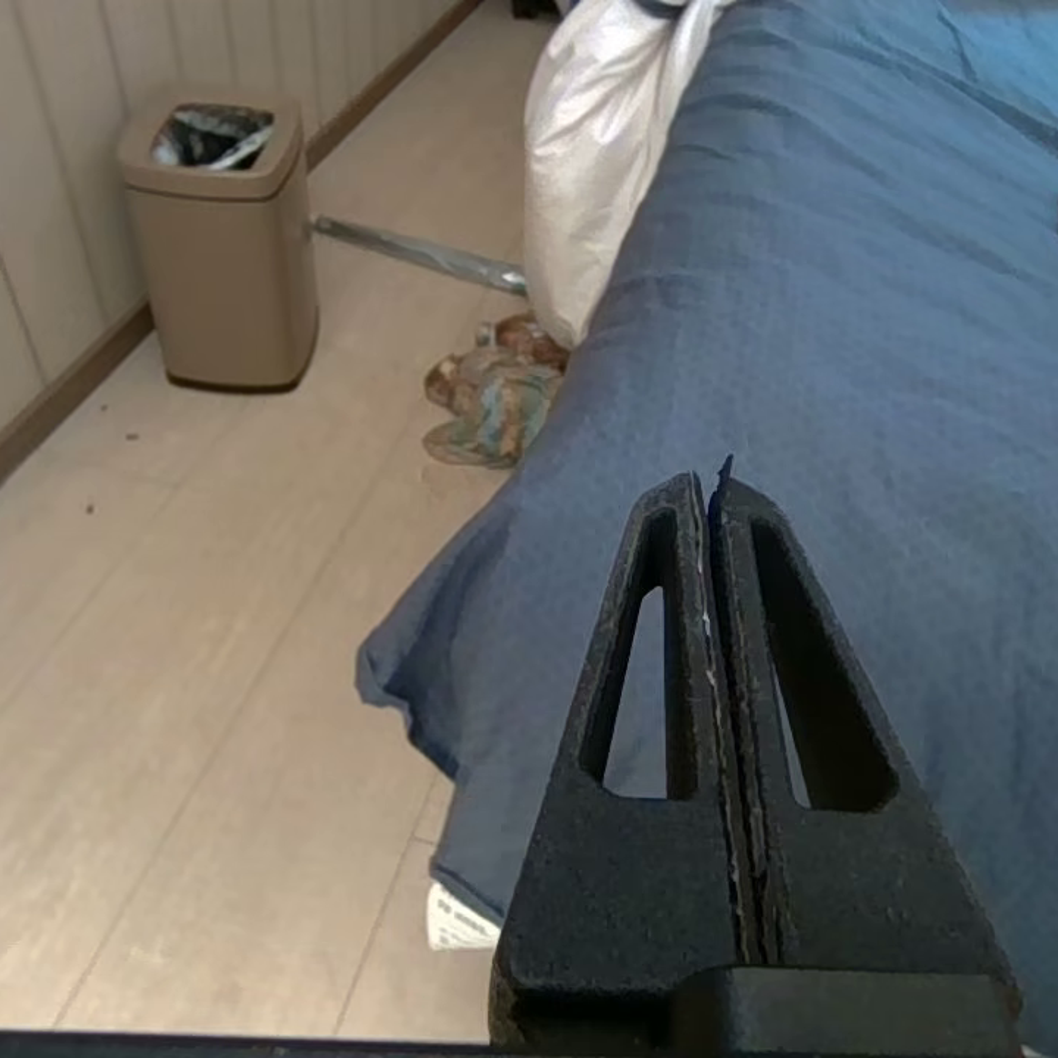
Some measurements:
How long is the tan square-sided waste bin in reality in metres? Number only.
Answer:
0.324
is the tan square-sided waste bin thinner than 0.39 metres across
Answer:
yes
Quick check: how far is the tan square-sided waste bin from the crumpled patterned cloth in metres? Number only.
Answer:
0.330
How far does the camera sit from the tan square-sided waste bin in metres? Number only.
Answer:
0.986
